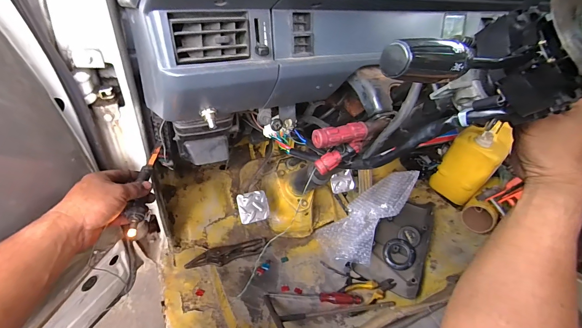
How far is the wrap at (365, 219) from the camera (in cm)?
80.0
